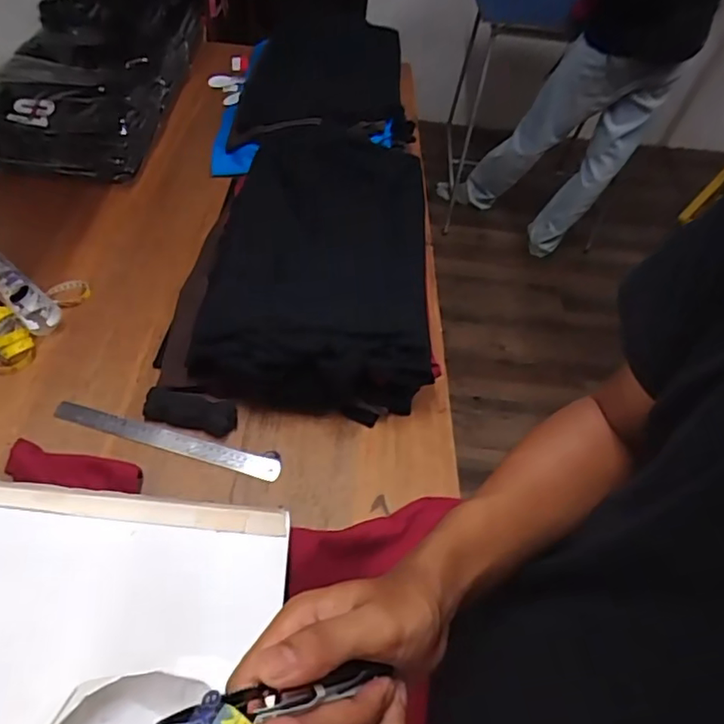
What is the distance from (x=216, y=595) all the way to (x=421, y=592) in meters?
0.276

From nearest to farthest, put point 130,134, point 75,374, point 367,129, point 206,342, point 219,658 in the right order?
point 219,658 < point 206,342 < point 75,374 < point 130,134 < point 367,129

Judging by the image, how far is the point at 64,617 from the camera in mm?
483

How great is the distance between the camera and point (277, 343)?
737 millimetres

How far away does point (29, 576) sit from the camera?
1.607ft

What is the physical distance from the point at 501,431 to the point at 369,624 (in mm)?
1613

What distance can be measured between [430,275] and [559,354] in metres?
1.207

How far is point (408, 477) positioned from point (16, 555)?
1.583 ft

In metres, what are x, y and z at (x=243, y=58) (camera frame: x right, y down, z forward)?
(-0.326, -0.835, 1.478)

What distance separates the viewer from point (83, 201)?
1.074 m

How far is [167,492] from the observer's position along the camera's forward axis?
728 mm

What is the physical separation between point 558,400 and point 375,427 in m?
1.287

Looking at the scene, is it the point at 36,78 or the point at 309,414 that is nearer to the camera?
the point at 309,414

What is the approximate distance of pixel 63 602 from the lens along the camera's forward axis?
0.488 metres

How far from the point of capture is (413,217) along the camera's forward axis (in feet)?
3.489

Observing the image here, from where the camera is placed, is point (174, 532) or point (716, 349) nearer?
point (716, 349)

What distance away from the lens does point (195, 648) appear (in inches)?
19.17

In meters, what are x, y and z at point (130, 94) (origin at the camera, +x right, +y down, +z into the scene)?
(-0.452, -0.523, 1.039)

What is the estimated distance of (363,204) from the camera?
1.013 metres

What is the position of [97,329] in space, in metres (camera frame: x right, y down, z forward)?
(-0.419, -0.052, 0.858)

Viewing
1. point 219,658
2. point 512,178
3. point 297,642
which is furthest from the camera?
point 512,178

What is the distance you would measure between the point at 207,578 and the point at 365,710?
28.7 centimetres

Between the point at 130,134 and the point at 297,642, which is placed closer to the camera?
the point at 297,642
